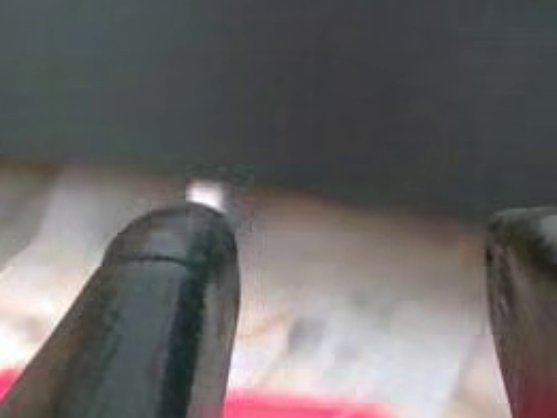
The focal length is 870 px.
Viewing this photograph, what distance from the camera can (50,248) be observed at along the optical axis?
1213 millimetres

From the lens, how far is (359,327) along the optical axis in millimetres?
1116

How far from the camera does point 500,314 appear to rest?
0.310 feet

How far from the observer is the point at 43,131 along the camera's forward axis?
892 millimetres
